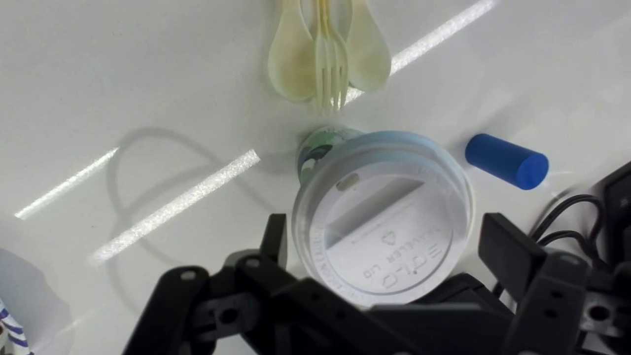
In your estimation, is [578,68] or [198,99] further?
[578,68]

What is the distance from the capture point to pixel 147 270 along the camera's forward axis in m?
0.28

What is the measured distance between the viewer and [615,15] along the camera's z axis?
30.9 cm

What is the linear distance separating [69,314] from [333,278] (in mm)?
223

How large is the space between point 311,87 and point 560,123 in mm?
245

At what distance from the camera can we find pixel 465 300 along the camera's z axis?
33.4 centimetres

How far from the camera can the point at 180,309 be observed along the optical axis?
0.09m

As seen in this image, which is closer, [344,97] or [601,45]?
[344,97]

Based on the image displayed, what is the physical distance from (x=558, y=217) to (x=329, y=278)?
0.32 m

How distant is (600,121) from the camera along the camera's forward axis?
13.74 inches

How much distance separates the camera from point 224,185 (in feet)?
0.88

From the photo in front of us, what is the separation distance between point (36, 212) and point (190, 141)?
0.359ft

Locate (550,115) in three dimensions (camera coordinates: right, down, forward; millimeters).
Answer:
(212, -59, 330)

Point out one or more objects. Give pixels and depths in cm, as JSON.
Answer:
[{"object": "white lid", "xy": [389, 236], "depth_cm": 17.1}]

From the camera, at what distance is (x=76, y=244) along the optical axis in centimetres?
25.4

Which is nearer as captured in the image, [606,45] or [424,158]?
[424,158]

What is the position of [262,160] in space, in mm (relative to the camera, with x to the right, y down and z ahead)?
(-41, -14, 270)

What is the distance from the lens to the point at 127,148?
0.788 ft
